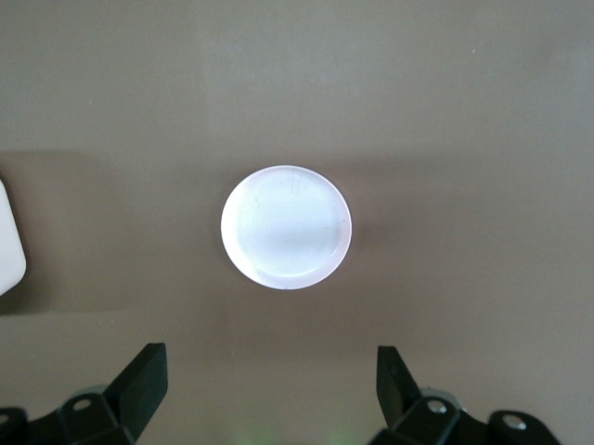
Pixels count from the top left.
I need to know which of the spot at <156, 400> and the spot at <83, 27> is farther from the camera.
The spot at <83, 27>.
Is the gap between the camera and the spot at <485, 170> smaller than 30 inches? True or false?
True.
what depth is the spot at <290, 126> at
19.0 inches.
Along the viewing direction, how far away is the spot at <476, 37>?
17.6 inches.
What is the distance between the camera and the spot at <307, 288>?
21.8 inches.
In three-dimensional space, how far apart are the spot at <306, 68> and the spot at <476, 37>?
8.5 inches.
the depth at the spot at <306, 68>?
18.2 inches.
